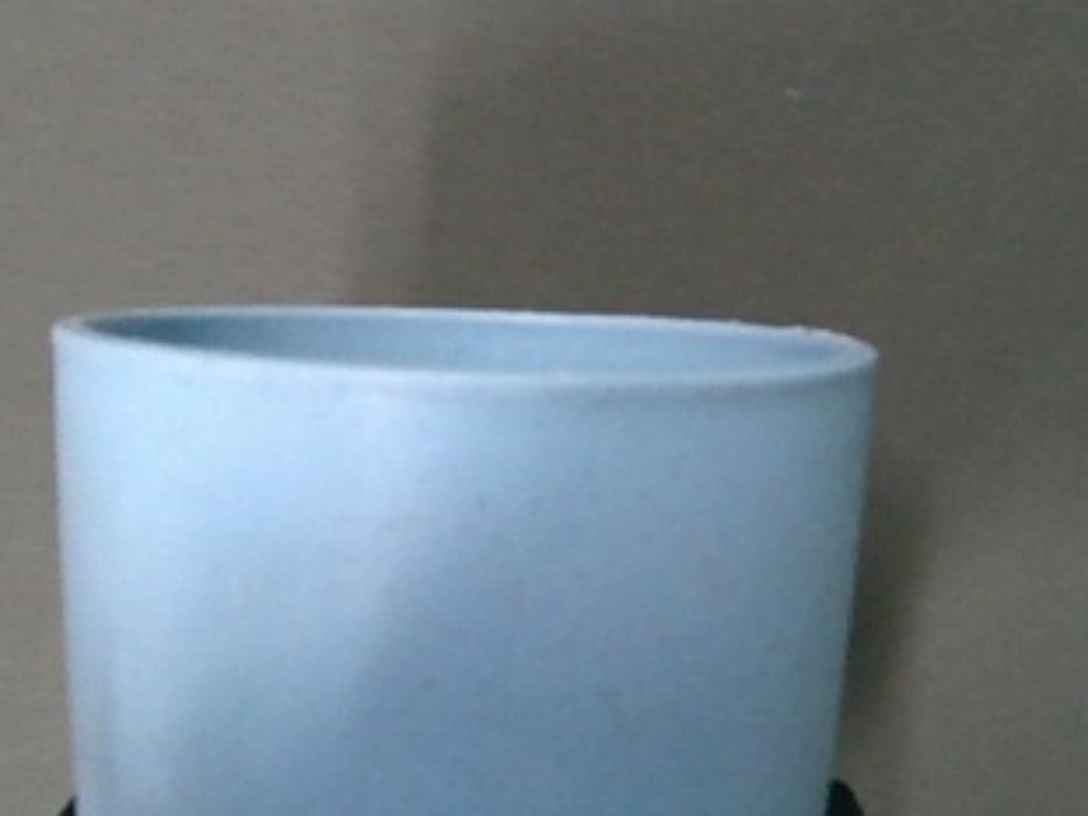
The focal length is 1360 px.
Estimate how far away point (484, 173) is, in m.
0.208
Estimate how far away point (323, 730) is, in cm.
10.9
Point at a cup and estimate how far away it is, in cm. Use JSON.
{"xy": [460, 607], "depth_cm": 10.5}
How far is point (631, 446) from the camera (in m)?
0.104
